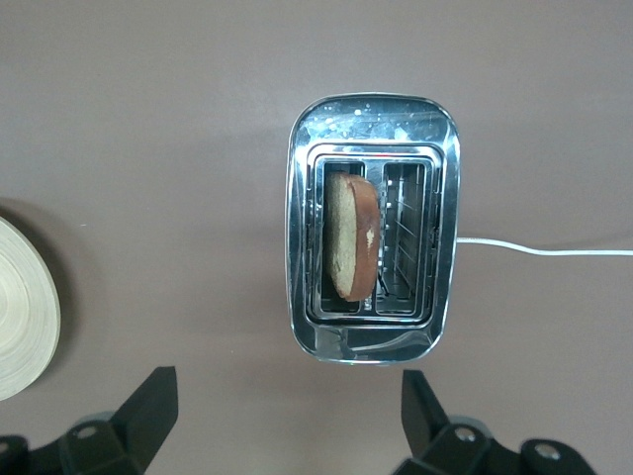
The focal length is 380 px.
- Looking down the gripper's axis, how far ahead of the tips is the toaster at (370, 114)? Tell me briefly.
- 178 mm more.
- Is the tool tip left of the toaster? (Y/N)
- Y.
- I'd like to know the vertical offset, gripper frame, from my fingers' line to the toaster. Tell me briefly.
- 146 mm up.
